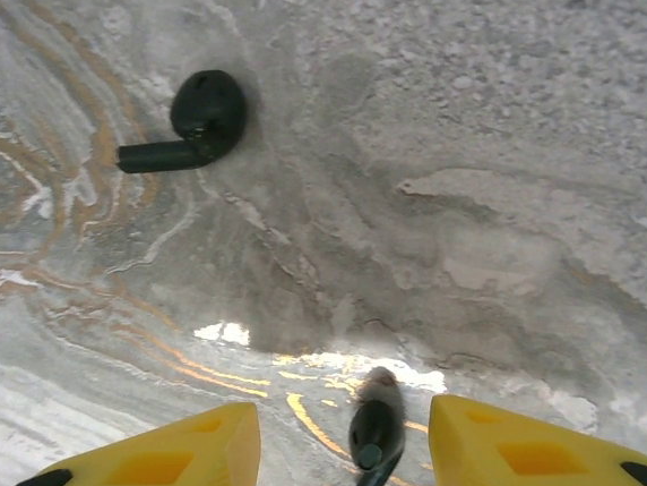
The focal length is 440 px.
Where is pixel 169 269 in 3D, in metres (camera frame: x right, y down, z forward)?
(-0.038, 0.006, 0.109)

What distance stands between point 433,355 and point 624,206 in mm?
52

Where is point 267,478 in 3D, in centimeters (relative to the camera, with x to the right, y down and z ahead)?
(-1.6, 6.6, 12.2)

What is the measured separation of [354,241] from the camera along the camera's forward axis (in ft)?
0.329

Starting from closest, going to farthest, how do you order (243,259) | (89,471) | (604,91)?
(89,471) < (604,91) < (243,259)

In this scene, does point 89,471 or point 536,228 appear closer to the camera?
point 89,471

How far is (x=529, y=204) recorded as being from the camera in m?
0.092

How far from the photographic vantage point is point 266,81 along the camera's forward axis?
94 mm

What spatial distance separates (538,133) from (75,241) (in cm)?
11.0

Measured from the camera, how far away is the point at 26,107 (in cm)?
10.3

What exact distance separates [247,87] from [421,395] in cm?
8.3

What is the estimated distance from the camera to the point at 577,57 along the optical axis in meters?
0.084

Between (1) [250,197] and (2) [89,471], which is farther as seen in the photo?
(1) [250,197]

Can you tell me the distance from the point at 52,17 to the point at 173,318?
7.2cm

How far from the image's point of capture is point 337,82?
0.301 ft

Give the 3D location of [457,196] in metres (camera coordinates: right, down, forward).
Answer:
(0.029, -0.010, 0.094)

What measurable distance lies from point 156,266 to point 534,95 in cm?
9.3

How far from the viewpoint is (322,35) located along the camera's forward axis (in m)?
0.090

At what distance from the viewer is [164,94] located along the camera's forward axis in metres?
0.098

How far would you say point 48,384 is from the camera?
0.407ft

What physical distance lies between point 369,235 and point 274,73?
0.040 m

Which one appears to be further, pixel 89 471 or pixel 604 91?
pixel 604 91

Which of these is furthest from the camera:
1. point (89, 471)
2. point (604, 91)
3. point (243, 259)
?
point (243, 259)
